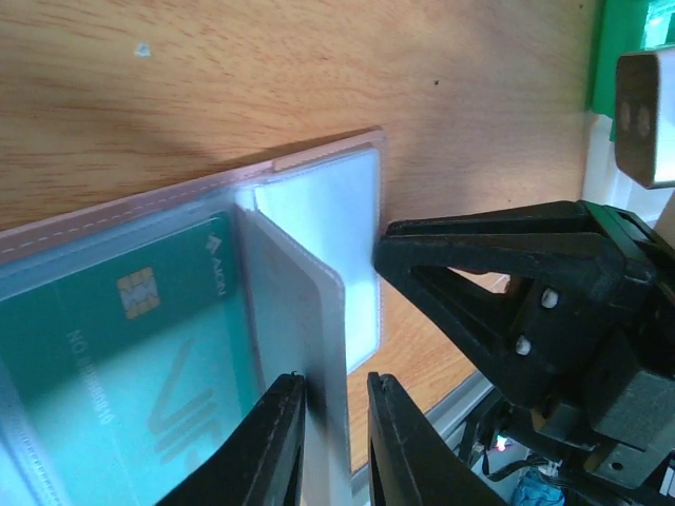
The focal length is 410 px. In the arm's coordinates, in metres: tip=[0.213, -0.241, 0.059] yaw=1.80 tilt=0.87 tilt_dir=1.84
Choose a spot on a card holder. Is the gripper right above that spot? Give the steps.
Card holder: pixel (146, 334)
Going straight down, the gripper lands at: (264, 349)
Error right in the image ≈ -0.023 m
Error up in the image ≈ 0.008 m
Image right, in the arm's axes = (cos(yaw), sin(yaw)) = (cos(1.80), sin(1.80)) = (-0.227, 0.974)
Image up, in the arm's axes = (-sin(yaw), cos(yaw)) = (-0.974, -0.227)
Move = error right × image right + error up × image up = -0.023 × (-0.227, 0.974) + 0.008 × (-0.974, -0.227) = (-0.003, -0.024) m
New position = tip + move = (0.213, -0.241) + (-0.003, -0.024) = (0.210, -0.265) m
Distance to move = √((-0.003)² + (-0.024)²) = 0.024 m
Lined up (within 0.02 m)? 0.024 ≥ 0.02, so no
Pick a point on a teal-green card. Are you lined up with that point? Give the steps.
Teal-green card: pixel (128, 357)
Going straight down, the gripper lands at: (264, 349)
Error right in the image ≈ -0.028 m
Error up in the image ≈ 0.004 m
Image right, in the arm's axes = (cos(yaw), sin(yaw)) = (cos(1.80), sin(1.80)) = (-0.227, 0.974)
Image up, in the arm's axes = (-sin(yaw), cos(yaw)) = (-0.974, -0.227)
Move = error right × image right + error up × image up = -0.028 × (-0.227, 0.974) + 0.004 × (-0.974, -0.227) = (0.002, -0.028) m
New position = tip + move = (0.213, -0.241) + (0.002, -0.028) = (0.215, -0.269) m
Distance to move = √(0.002² + (-0.028)²) = 0.028 m
Lined up (within 0.02 m)? 0.028 ≥ 0.02, so no
